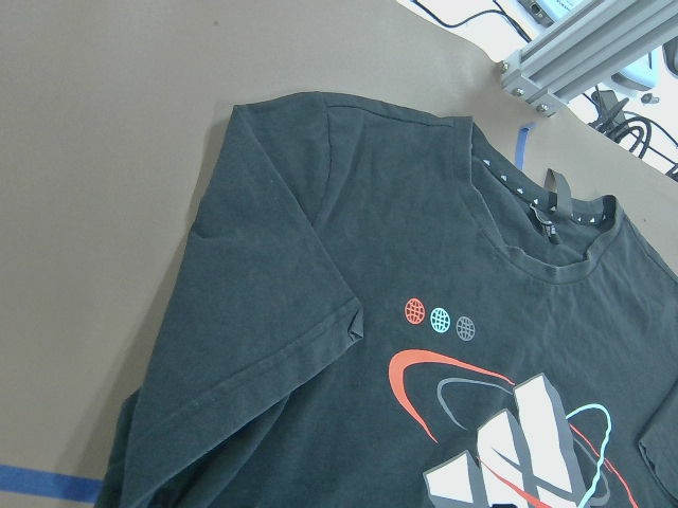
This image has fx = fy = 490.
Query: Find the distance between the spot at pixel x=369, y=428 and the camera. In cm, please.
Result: 29.8 cm
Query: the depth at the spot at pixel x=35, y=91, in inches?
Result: 10.3 in
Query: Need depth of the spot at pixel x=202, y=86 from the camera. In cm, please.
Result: 31.3 cm
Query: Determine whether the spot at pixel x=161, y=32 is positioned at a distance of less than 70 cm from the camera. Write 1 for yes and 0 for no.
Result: 1
